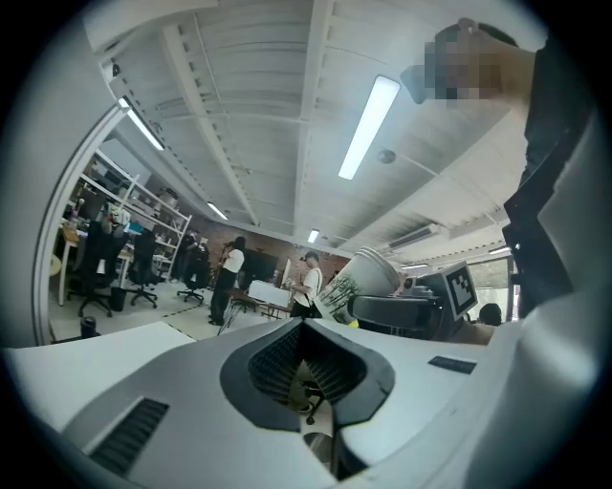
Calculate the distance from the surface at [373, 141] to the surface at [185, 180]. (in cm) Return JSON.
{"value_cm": 428.4}
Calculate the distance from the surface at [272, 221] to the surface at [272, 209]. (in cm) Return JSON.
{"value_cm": 71.2}
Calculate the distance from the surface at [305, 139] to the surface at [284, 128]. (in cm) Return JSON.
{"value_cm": 40.5}
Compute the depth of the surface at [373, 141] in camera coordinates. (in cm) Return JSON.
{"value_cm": 145.4}
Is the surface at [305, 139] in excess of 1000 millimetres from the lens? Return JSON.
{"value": true}
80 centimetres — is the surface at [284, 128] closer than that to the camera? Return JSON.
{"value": false}
